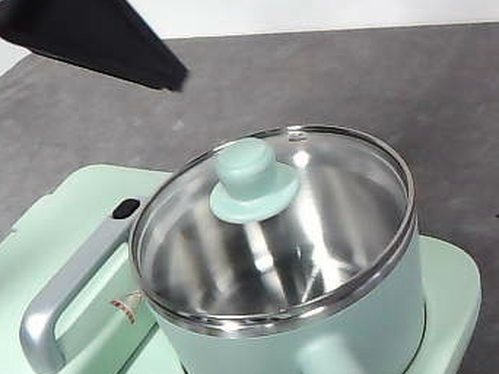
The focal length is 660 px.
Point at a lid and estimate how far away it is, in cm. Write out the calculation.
Pixel: (286, 221)
Edge pixels: (139, 275), (412, 184)
Span in pixels = √((412 - 139)² + (275 - 184)²) = 288 px
Real span ≈ 15.5 cm
Distance = focal length · real span / span in pixels = 660 · 15.5 / 288 = 35.5 cm
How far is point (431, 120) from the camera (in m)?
0.615
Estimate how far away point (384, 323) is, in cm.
33.3
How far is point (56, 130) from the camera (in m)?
0.877
